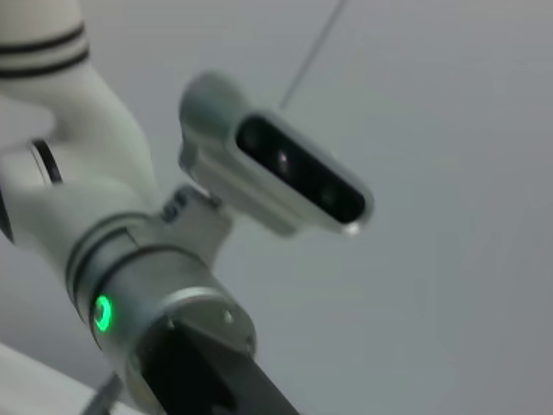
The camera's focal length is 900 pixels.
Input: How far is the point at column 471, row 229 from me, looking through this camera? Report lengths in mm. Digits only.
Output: 860
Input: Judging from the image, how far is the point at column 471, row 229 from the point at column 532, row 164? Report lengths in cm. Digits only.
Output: 8.2
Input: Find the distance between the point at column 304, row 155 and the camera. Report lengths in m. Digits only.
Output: 0.407
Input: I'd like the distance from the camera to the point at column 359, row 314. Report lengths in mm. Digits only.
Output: 862
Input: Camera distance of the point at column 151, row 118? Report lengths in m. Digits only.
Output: 0.799
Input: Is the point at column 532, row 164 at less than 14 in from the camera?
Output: no
